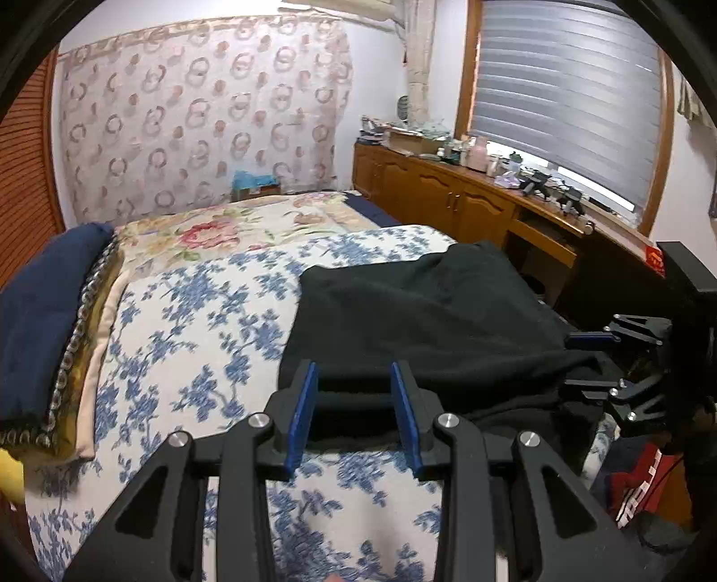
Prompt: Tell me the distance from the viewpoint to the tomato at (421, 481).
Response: not in frame

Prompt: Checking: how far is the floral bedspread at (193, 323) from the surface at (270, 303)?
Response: 9.0 centimeters

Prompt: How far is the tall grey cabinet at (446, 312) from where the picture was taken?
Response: no tall grey cabinet visible

